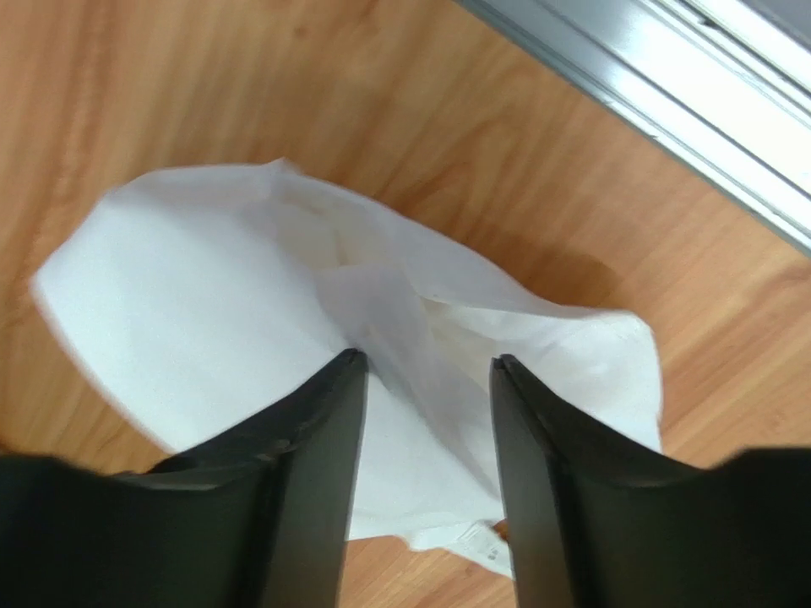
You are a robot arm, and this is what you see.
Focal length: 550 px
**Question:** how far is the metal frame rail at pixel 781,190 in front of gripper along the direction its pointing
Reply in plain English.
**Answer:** Only counting the approach direction, the metal frame rail at pixel 781,190 is forward of the fingertip plane by 55 mm.

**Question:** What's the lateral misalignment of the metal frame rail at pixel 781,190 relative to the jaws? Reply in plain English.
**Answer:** The side offset from the fingertips to the metal frame rail at pixel 781,190 works out to 114 mm right.

